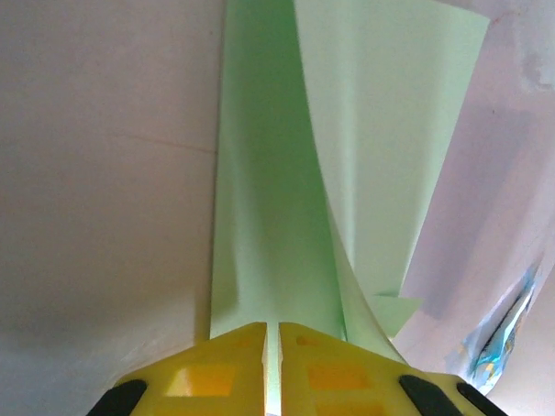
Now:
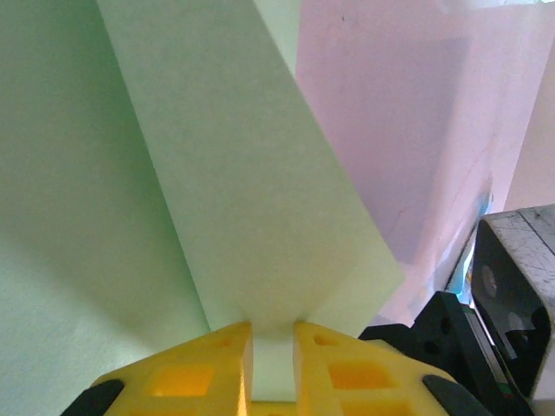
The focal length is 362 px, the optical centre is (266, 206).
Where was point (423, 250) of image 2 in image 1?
[478, 309]
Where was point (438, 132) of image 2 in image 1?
[520, 206]
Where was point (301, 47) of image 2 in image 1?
[465, 130]
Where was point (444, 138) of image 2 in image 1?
[522, 212]
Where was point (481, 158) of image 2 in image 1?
[541, 234]
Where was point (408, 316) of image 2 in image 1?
[449, 367]
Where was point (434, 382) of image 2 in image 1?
on the gripper
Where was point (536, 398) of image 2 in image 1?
out of view
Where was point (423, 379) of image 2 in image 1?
on the gripper
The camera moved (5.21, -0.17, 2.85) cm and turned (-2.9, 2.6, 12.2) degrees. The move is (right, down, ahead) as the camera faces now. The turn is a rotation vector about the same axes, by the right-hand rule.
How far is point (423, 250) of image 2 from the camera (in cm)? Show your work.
Match in image 1: (478, 309)
Lens distortion: small
With the camera's turn undone = (478, 309) rotated by (2.9, -2.6, -12.2) degrees = (469, 244)
Parallax in x = 469 - 423 = 46 px
Pixels from centre = 469 - 266 = 203 px
Depth = (focal length · move right - pixels from centre · move ahead) / parallax = (362 · 5.21 - 203 · 2.85) / 46 = (1886.02 - 578.55) / 46 = 1307.47 / 46 = 28.4 cm
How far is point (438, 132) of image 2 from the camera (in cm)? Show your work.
Match in image 1: (520, 206)
Lens distortion: small
With the camera's turn undone = (520, 206) rotated by (2.9, -2.6, -12.2) degrees = (490, 137)
Parallax in x = 490 - 438 = 52 px
Pixels from centre = 490 - 266 = 224 px
Depth = (focal length · move right - pixels from centre · move ahead) / parallax = (362 · 5.21 - 224 · 2.85) / 52 = (1886.02 - 638.4) / 52 = 1247.62 / 52 = 24.0 cm
